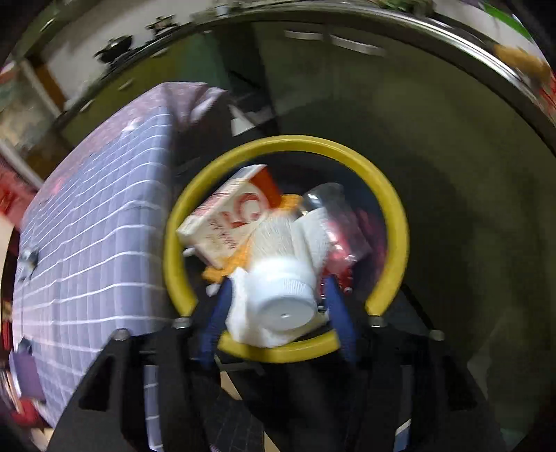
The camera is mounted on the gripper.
Camera distance of the spot at (157, 355) in inches? Round it.
=> 2 inches.
What distance separates the spot at (194, 191) from the camera in inches? Round it.
=> 9 inches.
What's the camera depth reading for the spot at (272, 101) in inches? Round it.
=> 32 inches.
Say the depth of the spot at (155, 127). Use inches. Round it.
=> 9 inches.
Depth-wise, the spot at (125, 268) or the spot at (424, 205): which comes first?
=> The spot at (125, 268).
Would you say the spot at (430, 239) sits under 8.7 inches away from the camera? Answer yes or no.
=> No.
